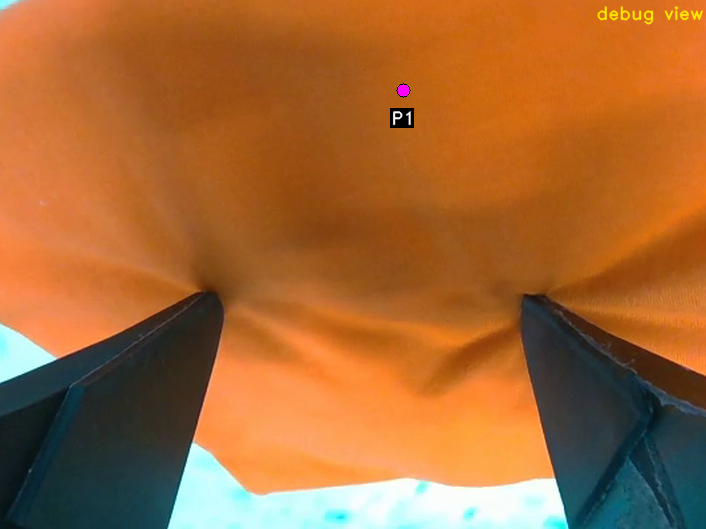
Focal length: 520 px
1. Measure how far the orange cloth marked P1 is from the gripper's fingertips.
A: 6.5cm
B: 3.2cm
A
